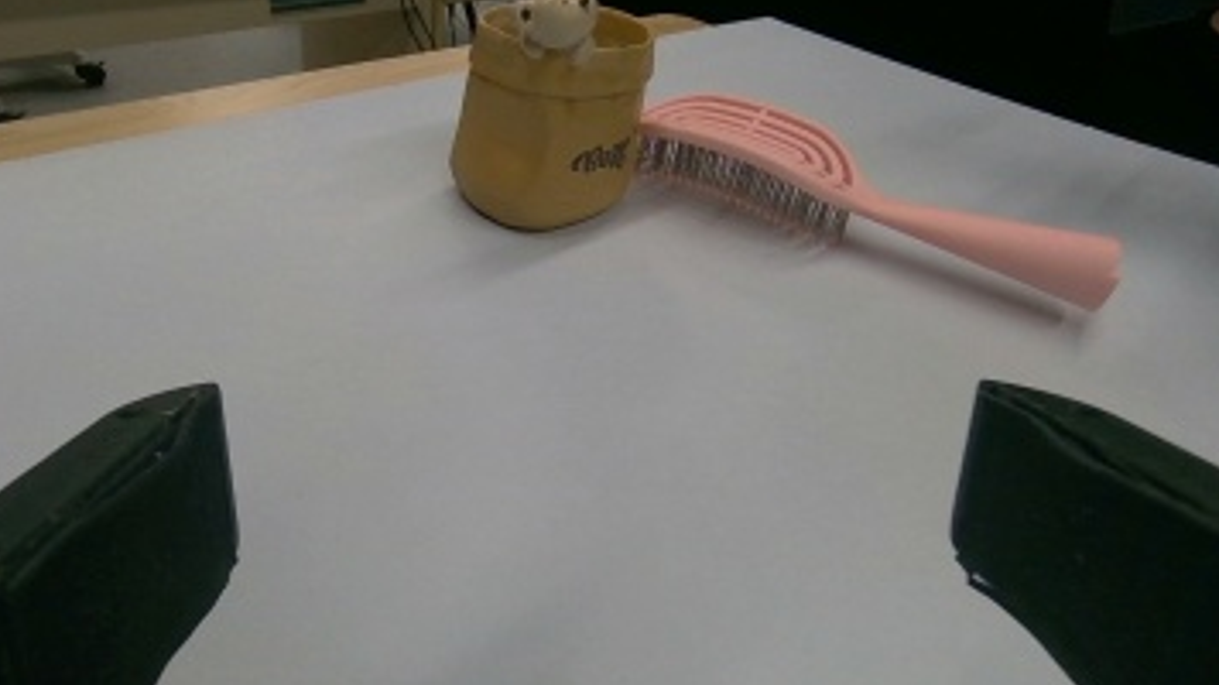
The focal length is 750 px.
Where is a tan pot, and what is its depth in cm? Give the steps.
Position in the image: (546, 142)
Endpoints: (464, 100), (636, 132)
Span in the image = sqrt((636 - 464)**2 + (132 - 100)**2) = 175 px
Actual span ~ 7.4 cm
Depth = focal length * actual span / span in the image = 750 * 7.4 / 175 = 31.7 cm
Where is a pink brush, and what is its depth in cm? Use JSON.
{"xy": [727, 145], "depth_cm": 33.8}
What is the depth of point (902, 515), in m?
0.222
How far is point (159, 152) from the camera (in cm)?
35.6
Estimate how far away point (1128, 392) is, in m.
0.280
